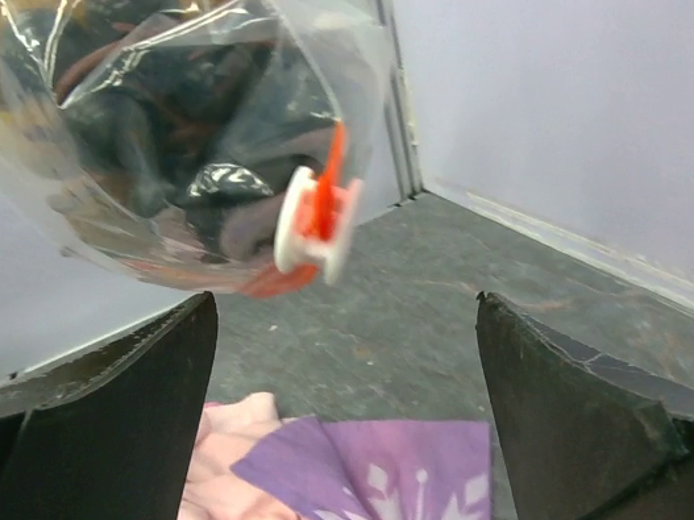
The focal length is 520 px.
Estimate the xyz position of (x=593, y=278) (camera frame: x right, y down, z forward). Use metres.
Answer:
(0.265, 0.020, 0.549)

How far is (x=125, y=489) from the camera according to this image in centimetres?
9.1

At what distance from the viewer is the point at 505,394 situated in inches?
4.85

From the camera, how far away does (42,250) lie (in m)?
0.69

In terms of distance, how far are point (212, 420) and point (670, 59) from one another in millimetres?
504

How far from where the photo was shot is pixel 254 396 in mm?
486

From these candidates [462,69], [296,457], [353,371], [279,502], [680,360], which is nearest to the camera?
[279,502]

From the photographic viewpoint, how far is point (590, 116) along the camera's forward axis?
520mm

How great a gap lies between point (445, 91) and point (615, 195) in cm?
29.3

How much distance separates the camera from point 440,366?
0.49 m

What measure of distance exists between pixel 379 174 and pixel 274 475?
585mm

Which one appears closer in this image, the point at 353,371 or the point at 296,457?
the point at 296,457

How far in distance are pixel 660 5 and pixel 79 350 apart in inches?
31.14

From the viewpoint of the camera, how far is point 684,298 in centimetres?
48.6

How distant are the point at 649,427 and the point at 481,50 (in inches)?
25.21

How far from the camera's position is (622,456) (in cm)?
7.1

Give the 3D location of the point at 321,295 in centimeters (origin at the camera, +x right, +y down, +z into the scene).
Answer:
(-3.1, 4.4, 64.4)

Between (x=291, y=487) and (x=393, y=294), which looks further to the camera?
(x=393, y=294)

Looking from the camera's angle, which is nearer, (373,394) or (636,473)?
(636,473)

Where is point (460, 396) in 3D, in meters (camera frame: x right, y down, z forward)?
(0.100, 0.120, 0.455)

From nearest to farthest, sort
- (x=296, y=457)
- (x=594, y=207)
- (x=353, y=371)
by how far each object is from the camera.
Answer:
(x=296, y=457) → (x=353, y=371) → (x=594, y=207)

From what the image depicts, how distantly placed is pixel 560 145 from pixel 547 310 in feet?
0.63

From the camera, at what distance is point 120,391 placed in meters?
0.09
